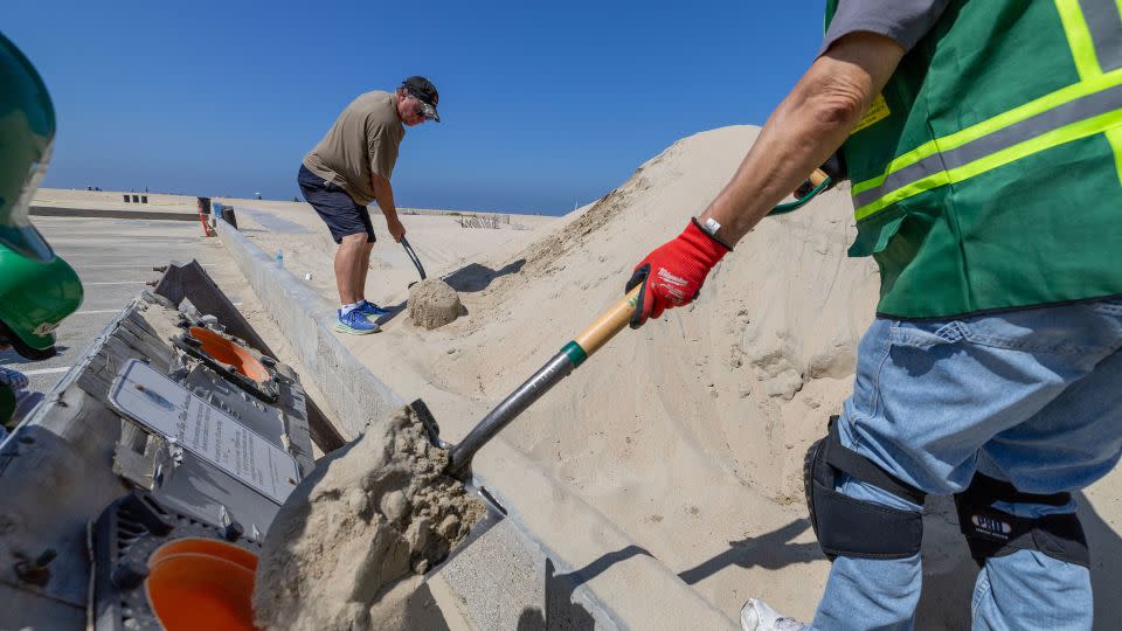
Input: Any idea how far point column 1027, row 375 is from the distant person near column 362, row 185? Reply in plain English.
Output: Best guess: 3.70 metres.
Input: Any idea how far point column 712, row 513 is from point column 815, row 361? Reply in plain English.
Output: Best guess: 0.83 metres.
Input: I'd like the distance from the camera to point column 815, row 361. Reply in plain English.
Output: Roughly 2.63 metres from the viewpoint.
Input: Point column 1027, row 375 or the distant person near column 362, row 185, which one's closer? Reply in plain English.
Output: point column 1027, row 375
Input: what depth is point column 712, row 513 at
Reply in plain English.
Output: 2.18 metres.
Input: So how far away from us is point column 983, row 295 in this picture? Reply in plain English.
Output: 1.24 metres or so.
